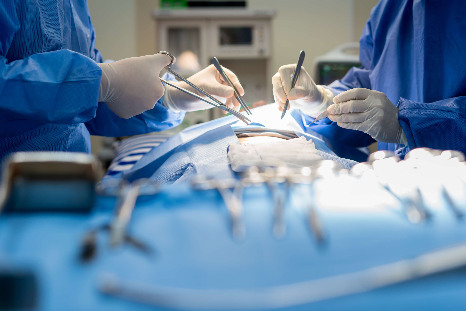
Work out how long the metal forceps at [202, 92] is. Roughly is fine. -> 23 centimeters
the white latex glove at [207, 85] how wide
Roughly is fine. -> 9 centimeters
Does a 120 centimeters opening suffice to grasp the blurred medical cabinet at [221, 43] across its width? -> yep
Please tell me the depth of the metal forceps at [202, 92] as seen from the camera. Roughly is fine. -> 76 centimeters
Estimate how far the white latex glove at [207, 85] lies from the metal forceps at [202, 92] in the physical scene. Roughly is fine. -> 10 centimeters
